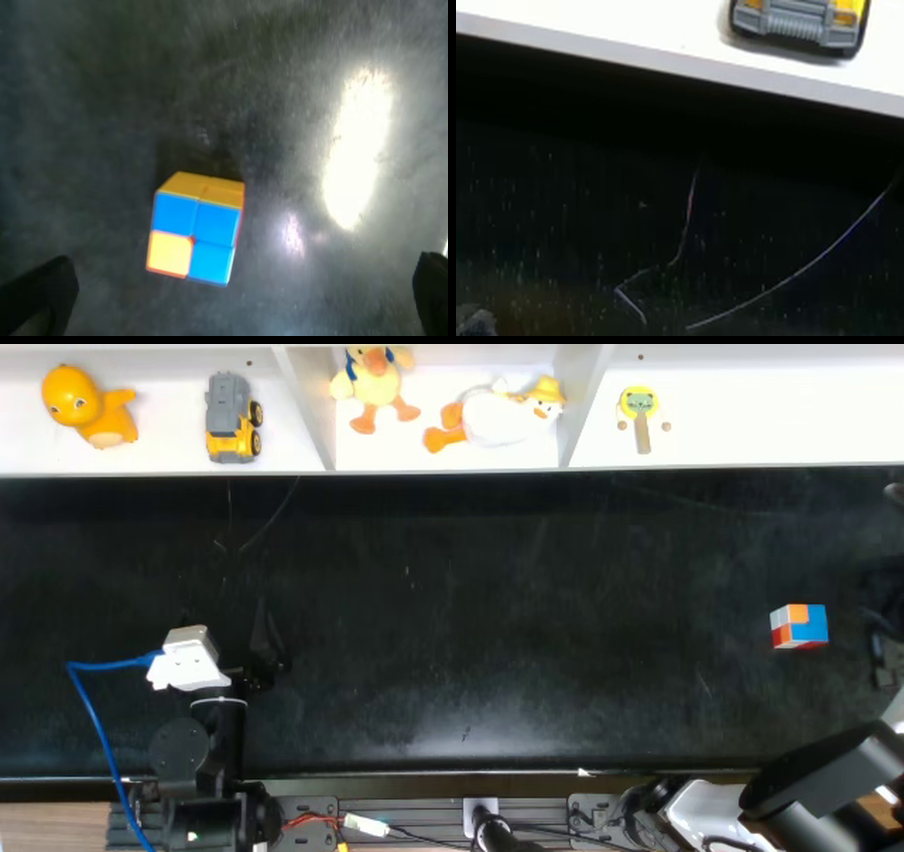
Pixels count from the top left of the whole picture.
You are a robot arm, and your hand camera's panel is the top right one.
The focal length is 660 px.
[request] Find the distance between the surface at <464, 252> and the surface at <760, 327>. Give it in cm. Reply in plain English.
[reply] Looks like 14.1 cm.
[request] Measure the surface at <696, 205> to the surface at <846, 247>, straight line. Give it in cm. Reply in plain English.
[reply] About 8.3 cm, straight-line.
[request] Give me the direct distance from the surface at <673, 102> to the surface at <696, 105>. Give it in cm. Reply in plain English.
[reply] Looks like 1.5 cm.
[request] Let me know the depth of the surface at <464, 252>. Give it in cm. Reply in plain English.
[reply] The camera is 32.0 cm from the surface at <464, 252>.
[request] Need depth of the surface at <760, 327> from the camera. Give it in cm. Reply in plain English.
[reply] Its depth is about 29.2 cm.
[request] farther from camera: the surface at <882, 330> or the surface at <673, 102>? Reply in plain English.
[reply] the surface at <673, 102>
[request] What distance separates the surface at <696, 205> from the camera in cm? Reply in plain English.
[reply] 35.7 cm or so.
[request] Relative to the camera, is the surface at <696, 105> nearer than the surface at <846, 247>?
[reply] no
